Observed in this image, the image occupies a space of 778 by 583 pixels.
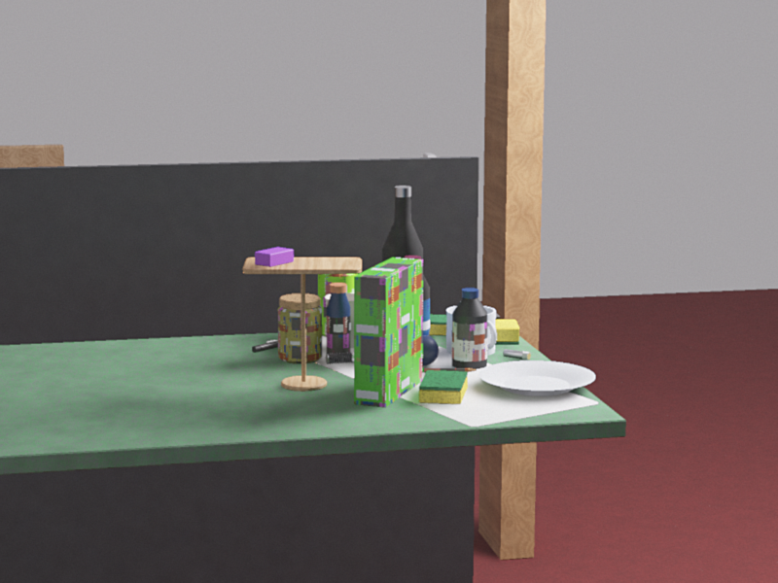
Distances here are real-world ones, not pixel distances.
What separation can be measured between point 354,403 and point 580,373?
41.1cm

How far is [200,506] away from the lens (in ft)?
11.555

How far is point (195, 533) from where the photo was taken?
3532 millimetres

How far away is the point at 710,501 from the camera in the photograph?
4982mm

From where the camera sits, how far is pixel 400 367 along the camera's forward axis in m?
2.758

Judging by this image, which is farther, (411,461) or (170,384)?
(411,461)

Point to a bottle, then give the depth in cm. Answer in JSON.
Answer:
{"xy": [338, 320], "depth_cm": 298.2}

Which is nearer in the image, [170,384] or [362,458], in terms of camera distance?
[170,384]

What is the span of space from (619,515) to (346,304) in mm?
2114

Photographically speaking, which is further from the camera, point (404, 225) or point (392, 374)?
point (404, 225)

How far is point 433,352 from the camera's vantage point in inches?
116.27

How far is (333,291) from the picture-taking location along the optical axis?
298.1 cm

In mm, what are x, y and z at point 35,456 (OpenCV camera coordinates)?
(-520, 242, 2460)

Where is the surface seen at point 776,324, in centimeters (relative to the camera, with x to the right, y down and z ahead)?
(169.6, 14.3, 732.5)

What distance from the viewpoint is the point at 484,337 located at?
295.3 cm

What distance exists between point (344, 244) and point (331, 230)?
1.62 inches

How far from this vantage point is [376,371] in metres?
2.700

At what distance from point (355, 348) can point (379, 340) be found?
1.78 inches
